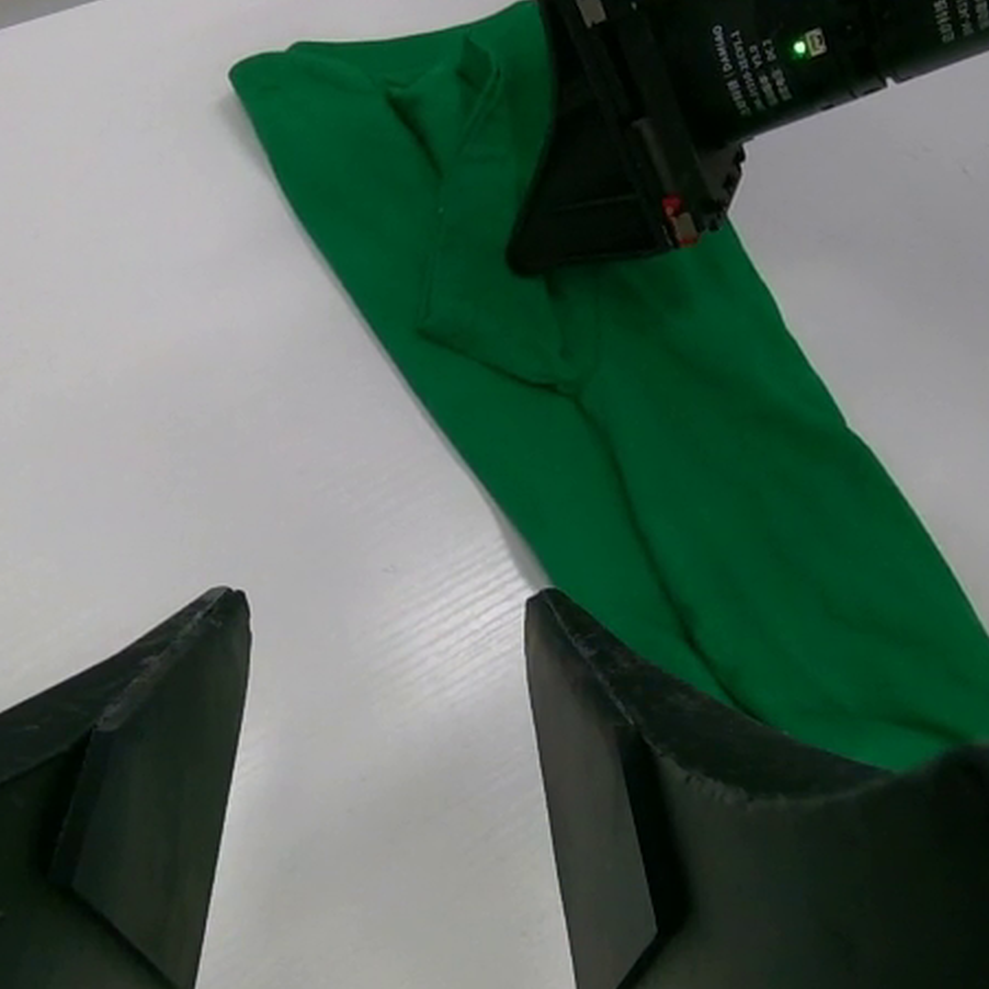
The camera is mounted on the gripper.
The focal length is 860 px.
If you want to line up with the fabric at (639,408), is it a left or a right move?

Right!

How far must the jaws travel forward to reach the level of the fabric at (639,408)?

I'd say 18.6 centimeters.

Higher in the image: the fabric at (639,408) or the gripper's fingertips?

The fabric at (639,408) is higher in the image.

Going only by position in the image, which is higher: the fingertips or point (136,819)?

The fingertips are higher in the image.

